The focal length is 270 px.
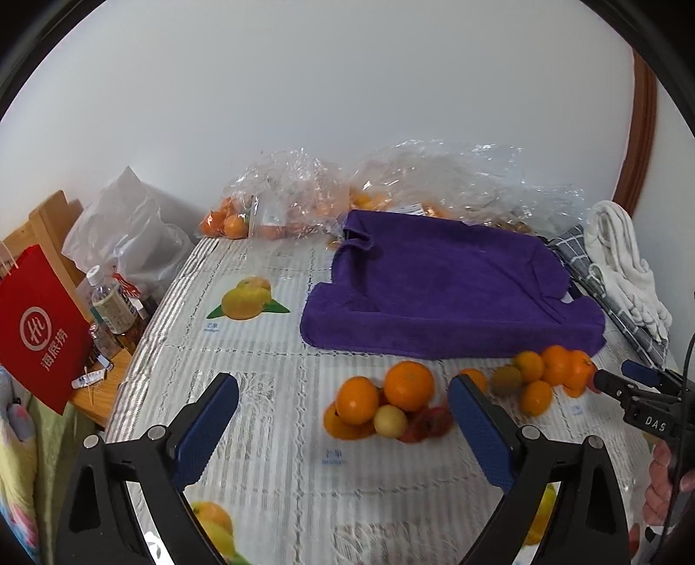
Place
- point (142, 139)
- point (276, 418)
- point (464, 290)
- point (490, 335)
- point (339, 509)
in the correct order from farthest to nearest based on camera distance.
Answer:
1. point (142, 139)
2. point (464, 290)
3. point (490, 335)
4. point (276, 418)
5. point (339, 509)

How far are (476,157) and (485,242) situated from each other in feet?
0.468

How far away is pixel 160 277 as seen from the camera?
39.4cm

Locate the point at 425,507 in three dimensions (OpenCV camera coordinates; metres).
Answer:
(0.055, 0.141, 0.138)

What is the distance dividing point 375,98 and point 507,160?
0.776 ft

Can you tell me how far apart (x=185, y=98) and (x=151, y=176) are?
17.9cm

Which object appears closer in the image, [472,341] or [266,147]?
[472,341]

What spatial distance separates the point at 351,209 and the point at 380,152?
0.127m

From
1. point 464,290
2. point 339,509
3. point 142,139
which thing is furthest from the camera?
point 142,139

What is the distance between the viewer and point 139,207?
12.53 inches

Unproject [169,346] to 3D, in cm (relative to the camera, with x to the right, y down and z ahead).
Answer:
(-17.5, 4.5, 22.5)

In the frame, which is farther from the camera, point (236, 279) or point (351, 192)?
point (351, 192)

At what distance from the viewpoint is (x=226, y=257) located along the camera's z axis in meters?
0.332

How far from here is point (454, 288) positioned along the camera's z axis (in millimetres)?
299

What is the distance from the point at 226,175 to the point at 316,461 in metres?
0.476

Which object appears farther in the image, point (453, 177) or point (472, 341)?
point (453, 177)

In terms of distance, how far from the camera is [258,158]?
1.335 feet

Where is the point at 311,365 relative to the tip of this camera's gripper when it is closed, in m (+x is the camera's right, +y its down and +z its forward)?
(-0.028, 0.020, 0.093)

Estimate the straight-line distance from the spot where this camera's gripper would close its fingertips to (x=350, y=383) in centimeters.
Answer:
6.1

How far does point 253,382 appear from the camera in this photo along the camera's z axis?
206 mm

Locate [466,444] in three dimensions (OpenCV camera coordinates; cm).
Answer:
(9.4, 11.1, 17.2)

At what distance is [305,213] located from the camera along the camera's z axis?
34.2 cm

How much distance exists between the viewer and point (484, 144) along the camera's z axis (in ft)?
1.104

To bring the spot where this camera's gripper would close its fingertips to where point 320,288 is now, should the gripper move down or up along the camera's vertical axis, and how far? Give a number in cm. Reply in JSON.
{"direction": "up", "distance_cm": 4.6}

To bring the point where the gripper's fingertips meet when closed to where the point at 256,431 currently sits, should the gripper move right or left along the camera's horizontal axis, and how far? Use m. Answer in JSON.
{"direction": "left", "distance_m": 0.066}

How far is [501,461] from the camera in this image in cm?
6.1

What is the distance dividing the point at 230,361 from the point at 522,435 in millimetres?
222
